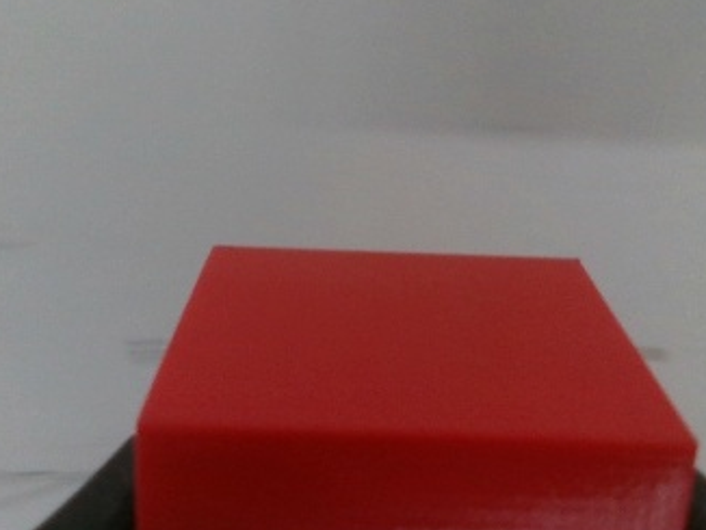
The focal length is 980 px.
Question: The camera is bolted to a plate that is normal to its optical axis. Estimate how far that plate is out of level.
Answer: ~14°

